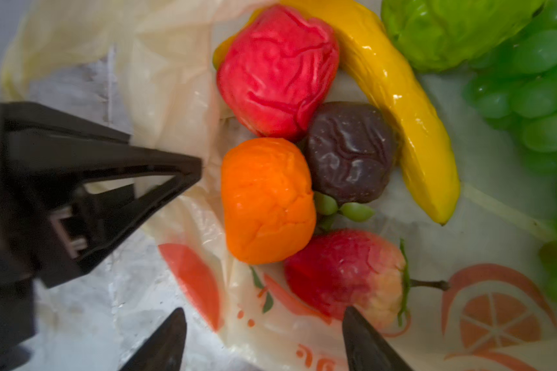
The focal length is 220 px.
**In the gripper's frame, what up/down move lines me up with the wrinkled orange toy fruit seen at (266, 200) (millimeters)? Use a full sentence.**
In the tool frame, the vertical correction needed to align with the wrinkled orange toy fruit seen at (266, 200) is 41 mm up.

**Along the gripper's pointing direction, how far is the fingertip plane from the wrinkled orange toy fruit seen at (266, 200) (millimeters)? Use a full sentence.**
Along the gripper's pointing direction, the wrinkled orange toy fruit seen at (266, 200) lies ahead of the fingertips by 26 mm.

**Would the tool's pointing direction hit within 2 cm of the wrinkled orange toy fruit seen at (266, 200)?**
No.

